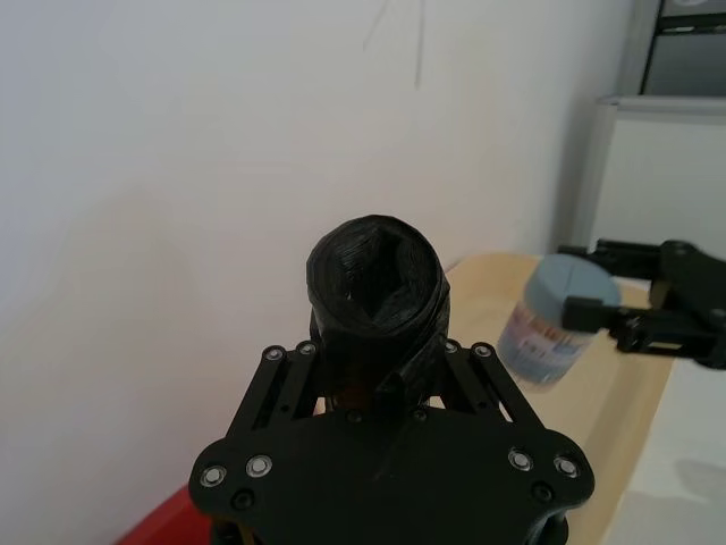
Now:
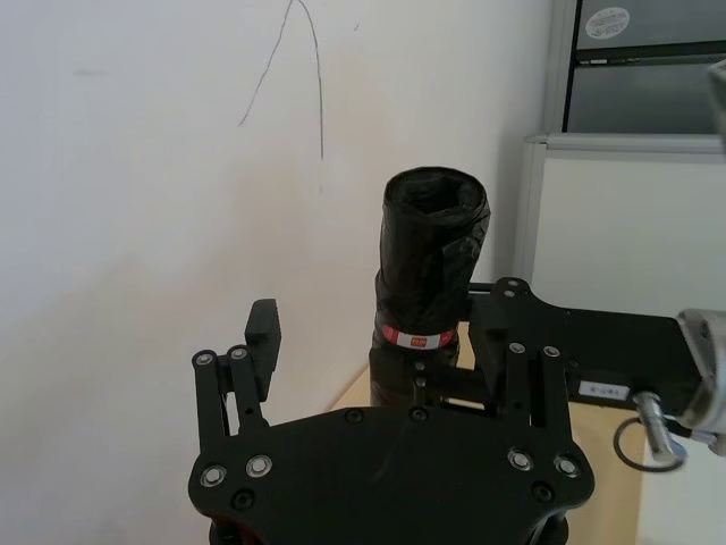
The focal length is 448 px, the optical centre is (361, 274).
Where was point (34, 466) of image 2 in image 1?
[214, 281]
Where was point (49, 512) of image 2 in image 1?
[219, 318]
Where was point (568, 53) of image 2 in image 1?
[652, 21]
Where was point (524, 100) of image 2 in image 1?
[600, 66]
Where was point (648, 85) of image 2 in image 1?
out of view
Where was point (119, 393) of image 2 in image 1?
[264, 247]
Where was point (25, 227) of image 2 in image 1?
[226, 110]
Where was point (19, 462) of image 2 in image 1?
[207, 275]
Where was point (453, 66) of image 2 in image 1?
[533, 24]
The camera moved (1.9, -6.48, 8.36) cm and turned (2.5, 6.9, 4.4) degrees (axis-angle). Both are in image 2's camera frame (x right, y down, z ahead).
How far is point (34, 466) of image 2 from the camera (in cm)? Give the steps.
In image 1: (214, 281)
Lens distortion: small
Corrected for the turn = (214, 281) rotated by (-2.5, -6.9, -4.4) degrees = (153, 315)
Disparity in y = 315 − 466 = -151 px
Pixels from centre = 315 − 274 = 41 px
Depth = (focal length × move down − pixels from centre × move ahead) ÷ disparity = (448 × (-6.48) − 41 × 8.36) ÷ (-151) = (-2903.04 − 342.76) ÷ (-151) = -3245.8 ÷ (-151) = 21.5 cm
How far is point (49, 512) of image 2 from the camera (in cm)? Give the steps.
In image 1: (219, 318)
Lens distortion: small
Corrected for the turn = (219, 318) rotated by (-2.5, -6.9, -4.4) degrees = (161, 354)
Disparity in y = 354 − 512 = -158 px
Pixels from centre = 354 − 274 = 80 px
Depth = (focal length × move down − pixels from centre × move ahead) ÷ disparity = (448 × (-6.48) − 80 × 8.36) ÷ (-158) = (-2903.04 − 668.8) ÷ (-158) = -3571.84 ÷ (-158) = 22.6 cm
